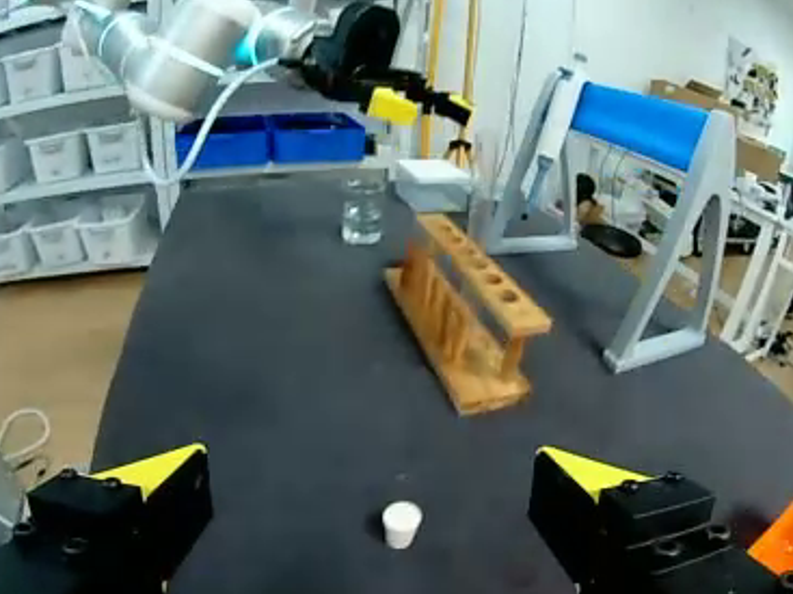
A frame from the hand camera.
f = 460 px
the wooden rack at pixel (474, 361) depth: 405 mm
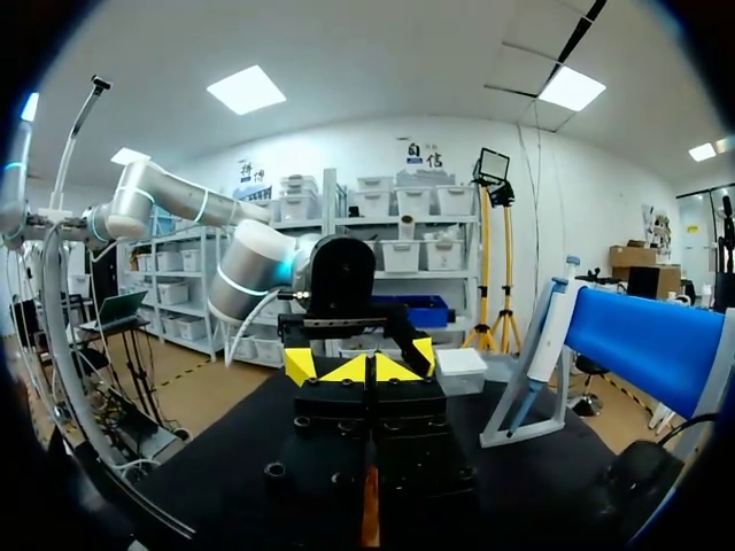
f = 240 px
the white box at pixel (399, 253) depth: 1726 mm
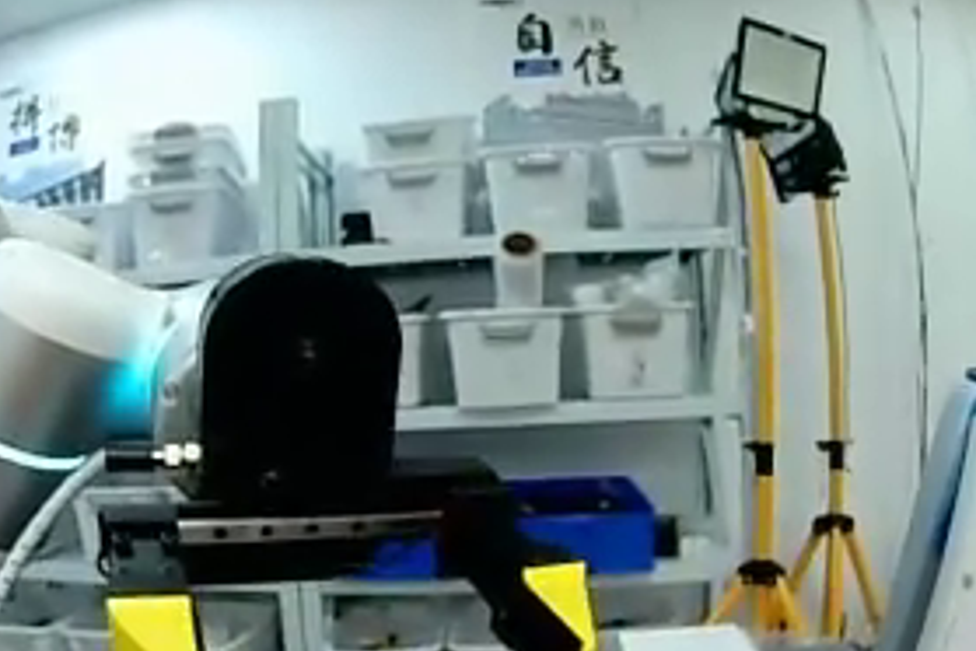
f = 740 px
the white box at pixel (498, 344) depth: 1709 mm
